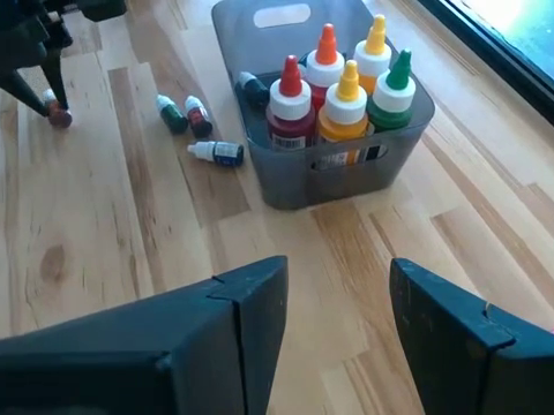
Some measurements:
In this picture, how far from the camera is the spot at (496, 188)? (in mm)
319 mm
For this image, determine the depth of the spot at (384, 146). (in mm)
252 mm
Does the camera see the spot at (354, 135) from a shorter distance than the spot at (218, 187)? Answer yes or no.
Yes
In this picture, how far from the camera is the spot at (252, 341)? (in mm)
67 mm
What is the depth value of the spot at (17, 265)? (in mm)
293 mm
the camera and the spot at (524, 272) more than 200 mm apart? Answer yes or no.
Yes
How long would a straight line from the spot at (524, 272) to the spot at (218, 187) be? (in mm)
257 mm
